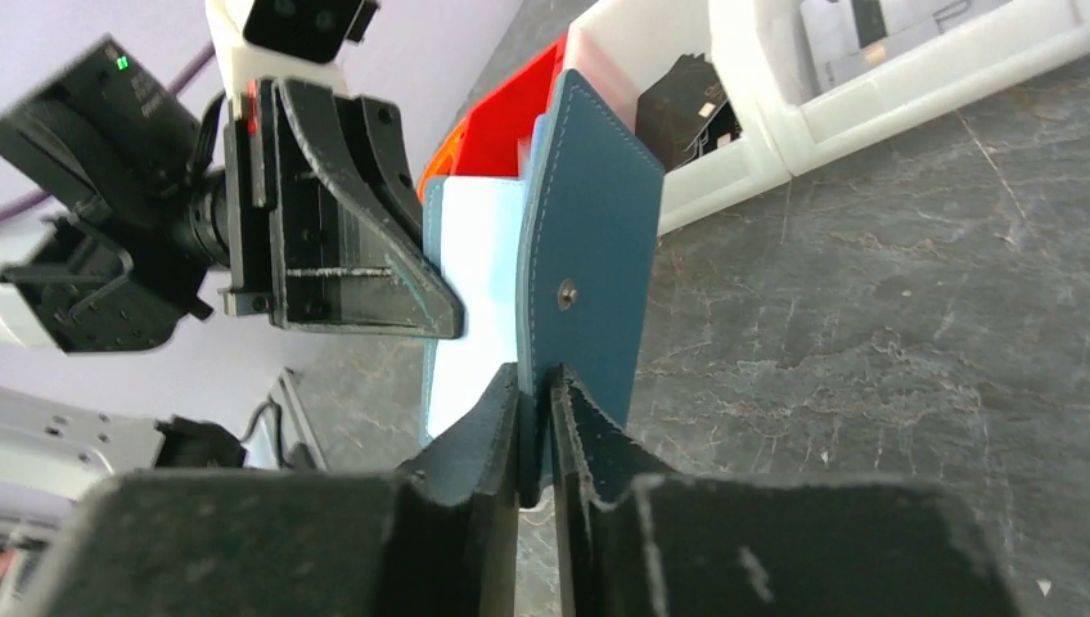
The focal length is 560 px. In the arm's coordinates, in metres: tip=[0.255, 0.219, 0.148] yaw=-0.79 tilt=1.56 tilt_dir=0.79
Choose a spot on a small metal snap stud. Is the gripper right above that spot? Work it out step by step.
Small metal snap stud: pixel (566, 296)
Where the gripper would land: (770, 503)
Offset right in the picture ≈ 0.020 m, after correcting for the viewing angle (in raw pixels, the point is left of the landing spot)
Offset up in the picture ≈ 0.009 m
Picture right, in the arm's axes = (cos(yaw), sin(yaw)) = (cos(-0.79), sin(-0.79)) = (0.704, -0.710)
Picture up, in the arm's axes = (-sin(yaw), cos(yaw)) = (0.710, 0.704)
Move = offset right · picture right + offset up · picture up = 0.020 · (0.704, -0.710) + 0.009 · (0.710, 0.704) = (0.020, -0.008) m
Target = tip + move = (0.255, 0.219) + (0.020, -0.008) = (0.275, 0.211) m
Distance to move = √(0.020² + (-0.008)²) = 0.022 m
Lined up (within 0.02 m)? 0.022 ≥ 0.02, so no
